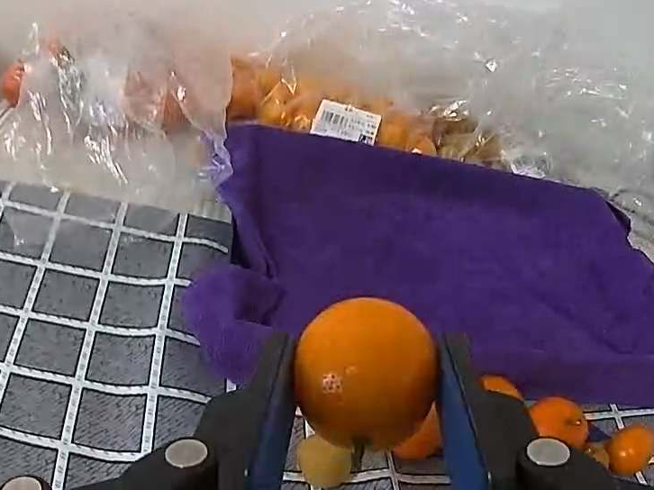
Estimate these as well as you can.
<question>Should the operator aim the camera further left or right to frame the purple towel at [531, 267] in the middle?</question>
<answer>right</answer>
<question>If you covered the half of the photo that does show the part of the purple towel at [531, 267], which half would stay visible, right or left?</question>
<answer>left</answer>
